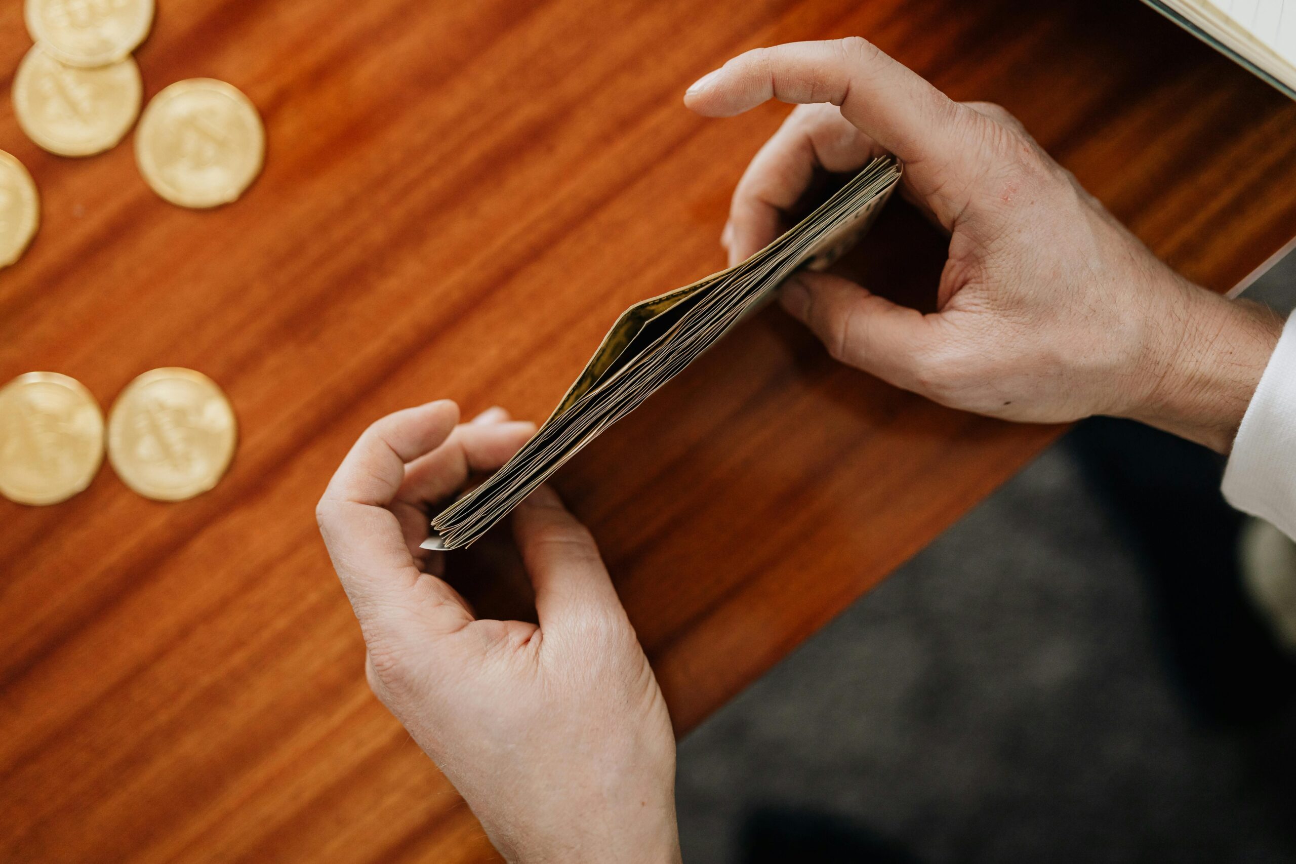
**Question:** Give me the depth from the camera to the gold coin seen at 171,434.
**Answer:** 276 mm

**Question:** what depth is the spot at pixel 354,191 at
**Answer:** 281 mm

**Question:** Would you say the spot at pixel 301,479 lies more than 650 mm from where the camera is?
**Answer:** no

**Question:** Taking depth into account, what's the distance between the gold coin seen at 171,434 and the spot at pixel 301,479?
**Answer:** 40 mm

